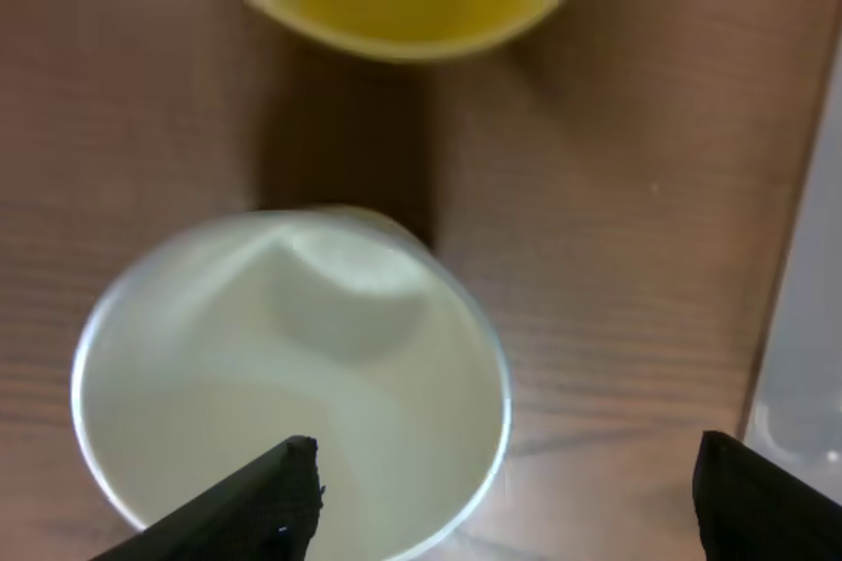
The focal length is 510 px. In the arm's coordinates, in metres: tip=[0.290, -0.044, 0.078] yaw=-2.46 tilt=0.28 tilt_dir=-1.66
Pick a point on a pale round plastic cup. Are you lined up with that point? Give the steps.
Pale round plastic cup: pixel (290, 326)
Going straight down, the gripper lands at: (444, 312)
Offset right in the image ≈ -0.051 m
Offset up in the image ≈ 0.001 m
Image right, in the arm's axes = (cos(yaw), sin(yaw)) = (cos(-2.46), sin(-2.46)) = (-0.777, -0.630)
Image up, in the arm's axes = (-sin(yaw), cos(yaw)) = (0.630, -0.777)
Move = offset right × image right + offset up × image up = -0.051 × (-0.777, -0.630) + 0.001 × (0.630, -0.777) = (0.040, 0.031) m
New position = tip + move = (0.290, -0.044) + (0.040, 0.031) = (0.330, -0.013) m
Distance to move = √(0.040² + 0.031²) = 0.051 m
Lined up (within 0.02 m)? 0.051 ≥ 0.02, so no
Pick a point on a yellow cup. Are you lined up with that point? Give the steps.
Yellow cup: pixel (390, 30)
Going straight down, the gripper lands at: (444, 312)
Offset right in the image ≈ -0.016 m
Offset up in the image ≈ 0.091 m
Image right, in the arm's axes = (cos(yaw), sin(yaw)) = (cos(-2.46), sin(-2.46)) = (-0.777, -0.630)
Image up, in the arm's axes = (-sin(yaw), cos(yaw)) = (0.630, -0.777)
Move = offset right × image right + offset up × image up = -0.016 × (-0.777, -0.630) + 0.091 × (0.630, -0.777) = (0.070, -0.061) m
New position = tip + move = (0.290, -0.044) + (0.070, -0.061) = (0.360, -0.105) m
Distance to move = √(0.070² + (-0.061)²) = 0.093 m
Lined up (within 0.02 m)? 0.093 ≥ 0.02, so no
